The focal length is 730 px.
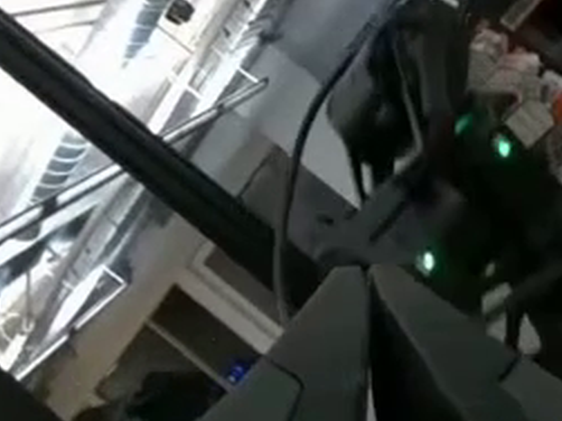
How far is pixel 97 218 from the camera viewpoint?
4879 millimetres

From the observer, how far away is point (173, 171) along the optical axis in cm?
63.7

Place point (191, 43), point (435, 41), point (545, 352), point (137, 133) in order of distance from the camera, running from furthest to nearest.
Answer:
point (191, 43), point (137, 133), point (435, 41), point (545, 352)

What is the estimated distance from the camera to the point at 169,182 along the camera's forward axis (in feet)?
2.089

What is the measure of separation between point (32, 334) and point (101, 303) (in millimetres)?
492

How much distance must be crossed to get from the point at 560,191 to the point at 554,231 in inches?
0.93

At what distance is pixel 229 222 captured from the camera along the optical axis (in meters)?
0.633

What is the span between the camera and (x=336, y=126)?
0.407m

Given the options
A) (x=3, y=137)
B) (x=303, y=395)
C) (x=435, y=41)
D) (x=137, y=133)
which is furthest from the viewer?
(x=3, y=137)

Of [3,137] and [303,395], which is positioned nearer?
[303,395]

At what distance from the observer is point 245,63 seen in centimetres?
517.1

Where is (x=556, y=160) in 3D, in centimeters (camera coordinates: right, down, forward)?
(100.8, -18.6, 262.0)

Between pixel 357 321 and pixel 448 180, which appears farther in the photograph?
pixel 448 180

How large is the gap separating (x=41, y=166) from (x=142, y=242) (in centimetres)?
105.7

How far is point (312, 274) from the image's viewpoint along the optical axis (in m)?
0.629

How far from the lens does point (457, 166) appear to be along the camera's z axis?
1.187ft

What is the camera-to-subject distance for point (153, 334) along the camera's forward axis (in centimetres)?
495.7

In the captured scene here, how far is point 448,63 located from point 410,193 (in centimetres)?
7.2

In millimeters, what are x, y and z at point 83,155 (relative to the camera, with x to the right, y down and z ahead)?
(-1152, -325, 4236)

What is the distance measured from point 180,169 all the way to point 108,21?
3621 millimetres

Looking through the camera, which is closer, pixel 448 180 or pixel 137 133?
pixel 448 180

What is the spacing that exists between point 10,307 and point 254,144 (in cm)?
196.2

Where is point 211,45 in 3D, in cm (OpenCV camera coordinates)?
(-47.0, -111.9, 485.7)
